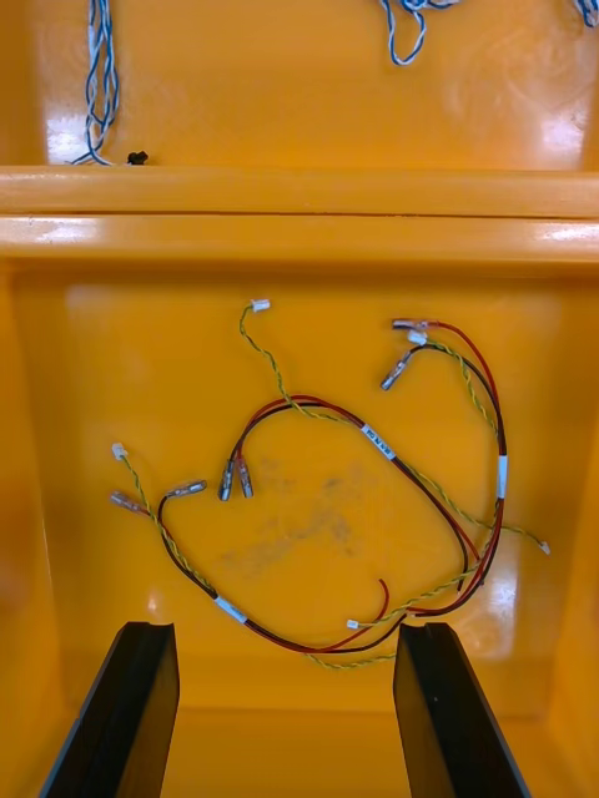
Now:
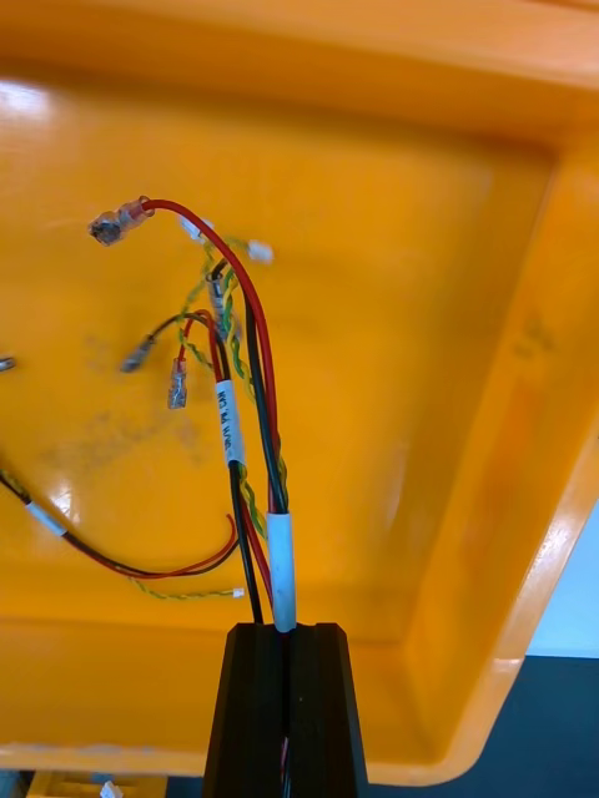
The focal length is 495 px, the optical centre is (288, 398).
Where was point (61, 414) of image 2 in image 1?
[240, 522]
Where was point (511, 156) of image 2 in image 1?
[578, 290]
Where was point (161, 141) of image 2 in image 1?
[316, 315]
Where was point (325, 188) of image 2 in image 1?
[437, 332]
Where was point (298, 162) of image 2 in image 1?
[416, 316]
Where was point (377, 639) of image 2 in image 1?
[520, 711]
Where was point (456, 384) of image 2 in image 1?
[561, 468]
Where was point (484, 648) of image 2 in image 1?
out of view
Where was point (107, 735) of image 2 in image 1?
out of view
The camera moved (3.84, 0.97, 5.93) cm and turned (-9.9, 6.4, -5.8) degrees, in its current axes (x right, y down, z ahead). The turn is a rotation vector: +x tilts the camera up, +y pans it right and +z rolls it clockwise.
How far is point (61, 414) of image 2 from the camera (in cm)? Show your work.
Match in image 1: (240, 522)
Lens distortion: small
Corrected for the turn = (240, 522) rotated by (9.9, -6.4, 5.8) degrees = (177, 427)
Disparity in x = 177 - 61 = 116 px
Pixels from centre = 177 - 288 = -111 px
Depth = (focal length * move right - pixels from centre * move ahead) / disparity = (495 * 3.84 - (-111) * 5.93) / 116 = (1900.8 - (-658.23)) / 116 = 2559.03 / 116 = 22.1 cm
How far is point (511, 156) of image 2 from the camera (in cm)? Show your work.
Match in image 1: (578, 290)
Lens distortion: small
Corrected for the turn = (578, 290) rotated by (9.9, -6.4, 5.8) degrees = (533, 233)
Disparity in y = 233 - 156 = 77 px
Pixels from centre = 233 - 398 = -165 px
Depth = (focal length * move down - pixels from centre * move ahead) / disparity = (495 * 0.97 - (-165) * 5.93) / 77 = (480.15 - (-978.45)) / 77 = 1458.6 / 77 = 18.9 cm
